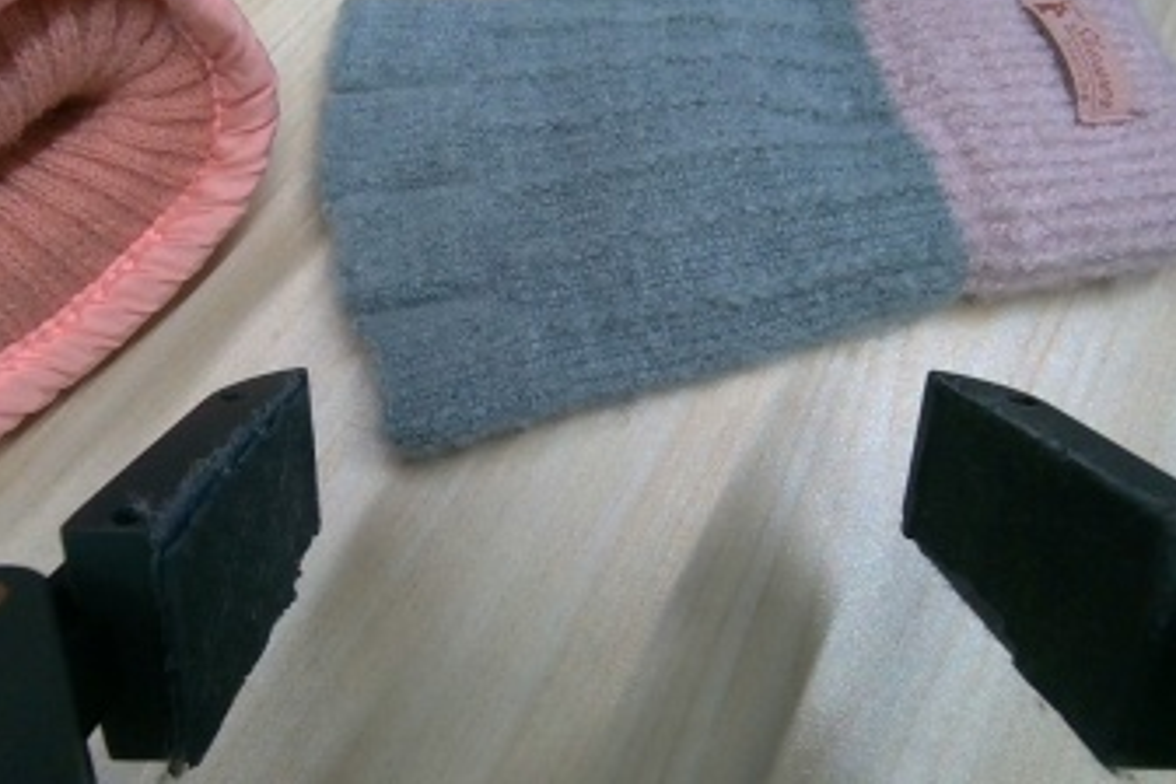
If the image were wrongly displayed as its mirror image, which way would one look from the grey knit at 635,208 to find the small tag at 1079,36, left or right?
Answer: left
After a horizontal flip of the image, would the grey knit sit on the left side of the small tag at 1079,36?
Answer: no
